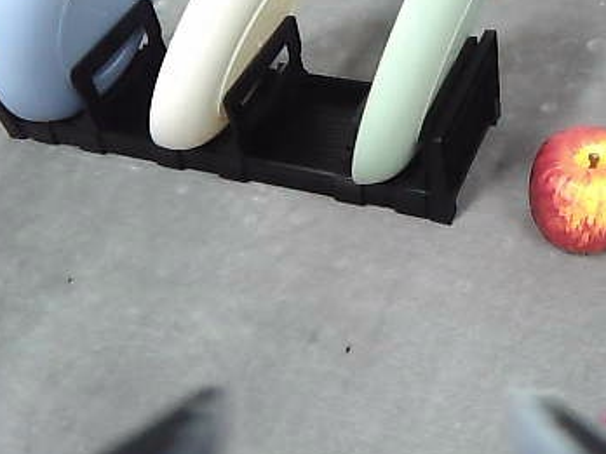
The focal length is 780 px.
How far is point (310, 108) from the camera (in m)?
0.628
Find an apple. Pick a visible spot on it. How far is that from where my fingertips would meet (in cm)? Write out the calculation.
Where the fingertips would meet: pixel (382, 404), depth ≈ 13.4 cm
Apple: pixel (587, 185), depth ≈ 46.0 cm
Forward = object depth - fingertip depth = 46.0 - 13.4 = 32.6 cm
Right of the fingertips ≈ 12.0 cm
Down from the fingertips ≈ -6.6 cm
Distance = √(forward² + right² + down²) = √(32.6² + 12.0² + (-6.6)²) = 35.4 cm
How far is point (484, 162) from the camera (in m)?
0.571
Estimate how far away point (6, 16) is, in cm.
50.8
